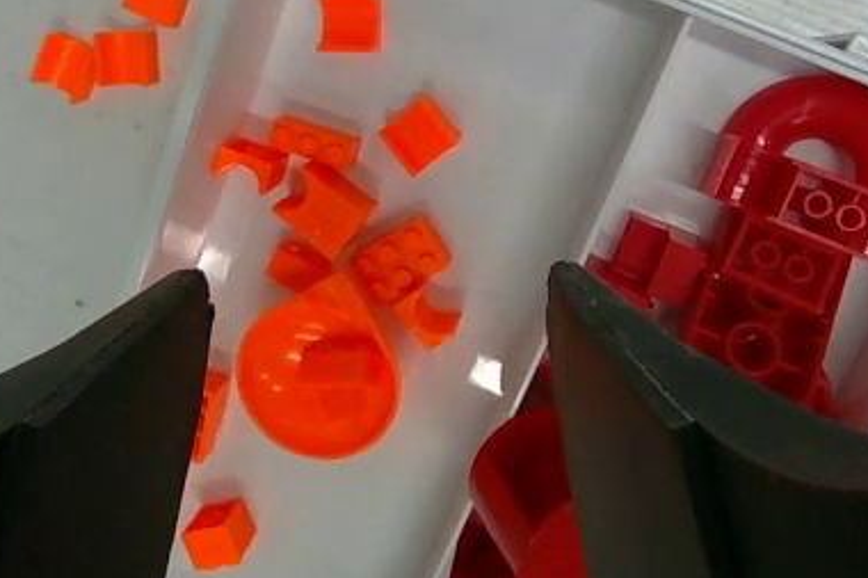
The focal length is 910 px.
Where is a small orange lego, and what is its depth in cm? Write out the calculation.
Location: (218, 538)
Opposite edges: (212, 503), (226, 565)
Span in the image = √((226 - 212)² + (565 - 503)²) = 64 px
Real span ≈ 1.9 cm
Depth = focal length · real span / span in the image = 910 · 1.9 / 64 = 27.0 cm
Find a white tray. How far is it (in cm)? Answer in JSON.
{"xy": [590, 87], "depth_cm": 23.8}
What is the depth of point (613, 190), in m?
0.24
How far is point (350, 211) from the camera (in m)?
0.24
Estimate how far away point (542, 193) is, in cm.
24.6
